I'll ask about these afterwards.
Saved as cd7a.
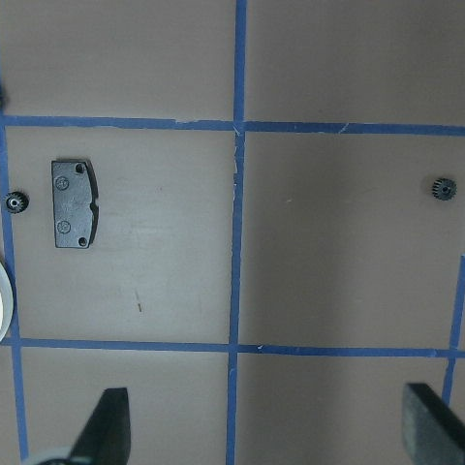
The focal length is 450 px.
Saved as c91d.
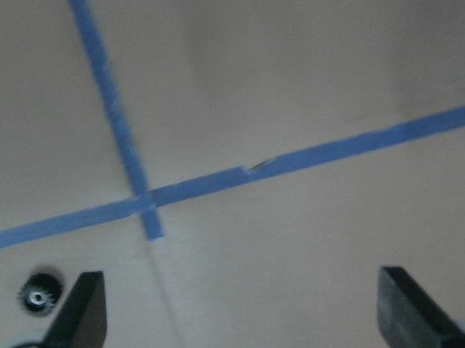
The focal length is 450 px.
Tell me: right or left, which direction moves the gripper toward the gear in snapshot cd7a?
Right.
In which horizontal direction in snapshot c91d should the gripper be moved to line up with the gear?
Left.
